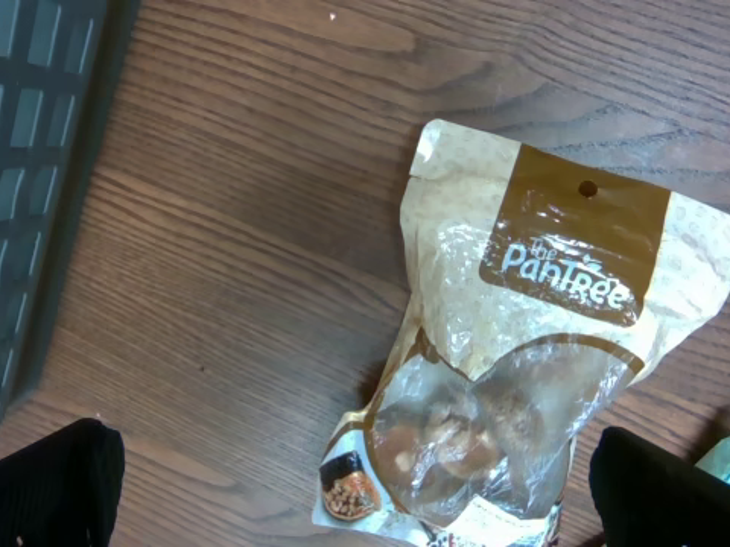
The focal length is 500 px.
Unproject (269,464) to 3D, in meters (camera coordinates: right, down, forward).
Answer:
(-0.060, 0.120, 0.308)

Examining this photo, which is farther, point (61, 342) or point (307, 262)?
point (61, 342)

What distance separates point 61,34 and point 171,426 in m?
0.229

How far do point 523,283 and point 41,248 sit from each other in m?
0.248

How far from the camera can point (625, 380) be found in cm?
22.0

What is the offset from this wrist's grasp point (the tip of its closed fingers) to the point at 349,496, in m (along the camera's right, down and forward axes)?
(-0.005, 0.084, 0.165)

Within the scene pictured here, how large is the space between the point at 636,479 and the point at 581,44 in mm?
218

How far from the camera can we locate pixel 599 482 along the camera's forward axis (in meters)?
0.094

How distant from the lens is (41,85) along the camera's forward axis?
0.209 meters

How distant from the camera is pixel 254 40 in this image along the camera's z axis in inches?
10.28

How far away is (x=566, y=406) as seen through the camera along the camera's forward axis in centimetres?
22.2

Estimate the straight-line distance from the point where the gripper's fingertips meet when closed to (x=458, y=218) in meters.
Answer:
0.147

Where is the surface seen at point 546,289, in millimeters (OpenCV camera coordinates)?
(80, 7, 220)

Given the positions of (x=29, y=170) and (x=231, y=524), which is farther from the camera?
(x=231, y=524)

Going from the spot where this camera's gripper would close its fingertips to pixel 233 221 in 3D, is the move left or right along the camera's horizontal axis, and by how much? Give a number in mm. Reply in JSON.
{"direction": "left", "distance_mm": 72}

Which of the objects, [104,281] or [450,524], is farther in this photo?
[104,281]

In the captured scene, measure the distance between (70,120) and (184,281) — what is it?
10.4 cm

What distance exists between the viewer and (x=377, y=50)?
252 millimetres

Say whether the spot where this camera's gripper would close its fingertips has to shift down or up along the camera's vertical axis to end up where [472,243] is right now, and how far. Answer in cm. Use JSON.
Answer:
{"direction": "up", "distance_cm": 4.7}

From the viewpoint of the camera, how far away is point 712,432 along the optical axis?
256 mm

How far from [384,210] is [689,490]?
0.209 meters

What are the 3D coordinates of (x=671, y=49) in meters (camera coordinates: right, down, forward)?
(0.142, -0.104, 0.230)

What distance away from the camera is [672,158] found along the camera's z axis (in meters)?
0.238

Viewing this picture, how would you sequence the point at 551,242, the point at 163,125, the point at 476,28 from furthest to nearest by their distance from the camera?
the point at 163,125
the point at 476,28
the point at 551,242

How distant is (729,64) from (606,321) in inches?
5.20

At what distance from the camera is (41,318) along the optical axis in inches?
11.97

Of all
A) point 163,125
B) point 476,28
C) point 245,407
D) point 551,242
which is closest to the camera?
point 551,242
